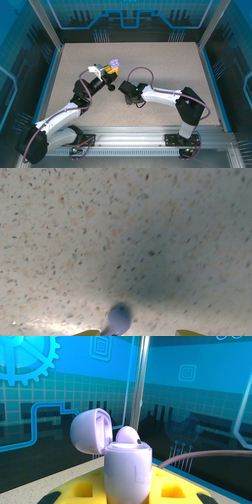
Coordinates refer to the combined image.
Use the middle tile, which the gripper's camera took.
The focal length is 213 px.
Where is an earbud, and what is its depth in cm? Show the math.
Position in the image: (118, 320)
Edges: (107, 322), (127, 330)
Span in pixels = sqrt((127 - 107)^2 + (330 - 322)^2) = 22 px
Physical span ≈ 1.5 cm
Distance = focal length * physical span / span in pixels = 213 * 1.5 / 22 = 14.5 cm
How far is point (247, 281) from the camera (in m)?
0.14
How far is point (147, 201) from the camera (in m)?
0.14
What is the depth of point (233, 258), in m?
0.14
